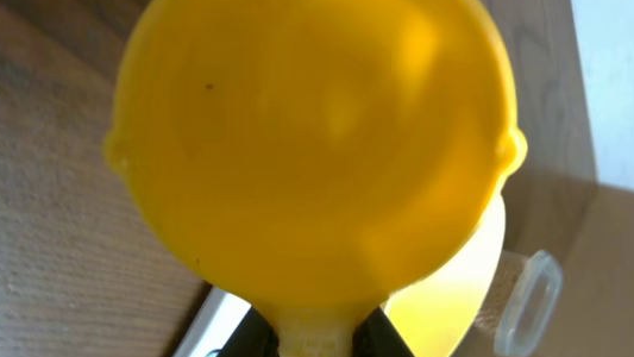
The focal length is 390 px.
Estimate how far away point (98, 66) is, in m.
0.139
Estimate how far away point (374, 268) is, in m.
0.086
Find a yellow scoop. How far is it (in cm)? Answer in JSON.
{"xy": [317, 145], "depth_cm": 8.6}
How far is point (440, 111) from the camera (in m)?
0.089
